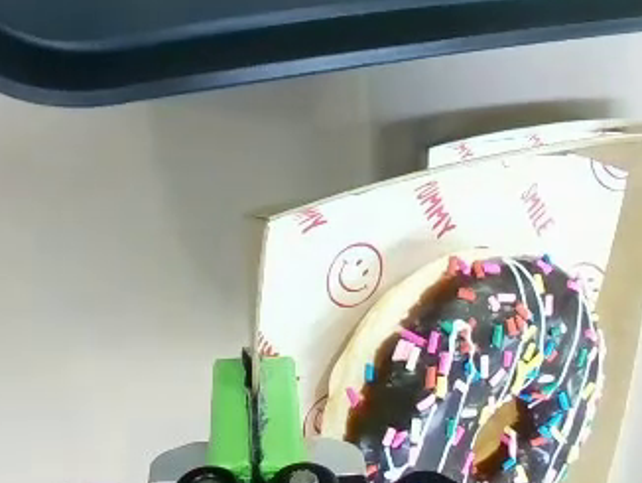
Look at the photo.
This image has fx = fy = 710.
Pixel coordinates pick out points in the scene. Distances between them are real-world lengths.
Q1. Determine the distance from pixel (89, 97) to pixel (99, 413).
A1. Straight line: 8.2 inches.

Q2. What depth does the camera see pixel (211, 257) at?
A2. 12.9 inches, roughly.

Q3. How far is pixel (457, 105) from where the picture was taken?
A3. 13.0 inches, roughly.

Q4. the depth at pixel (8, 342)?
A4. It's 12.5 inches away.

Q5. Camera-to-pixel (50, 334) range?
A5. It's 12.7 inches away.

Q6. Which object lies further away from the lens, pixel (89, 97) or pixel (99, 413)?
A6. Pixel (99, 413) is further away.

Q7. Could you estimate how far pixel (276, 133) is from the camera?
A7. 12.4 inches, roughly.

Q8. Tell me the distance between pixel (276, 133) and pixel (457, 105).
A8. ~3.5 inches

